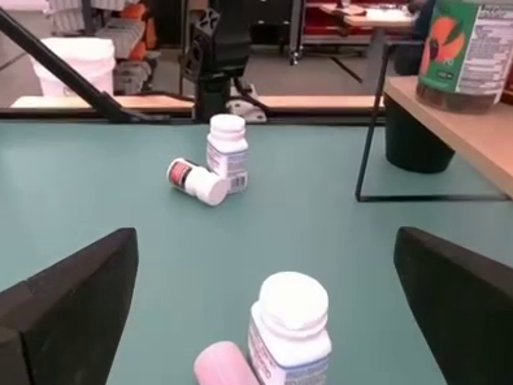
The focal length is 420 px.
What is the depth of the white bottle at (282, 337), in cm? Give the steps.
True size: about 4.9 cm
Endpoints: (248, 337), (329, 337)
Size in pixels = 329 - 248 = 81 px
Distance from the camera = focal length * true size / size in pixels = 420 * 4.9 / 81 = 25.4 cm
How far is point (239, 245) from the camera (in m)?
0.410
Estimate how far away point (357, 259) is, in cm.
39.5
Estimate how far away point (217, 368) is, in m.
0.258
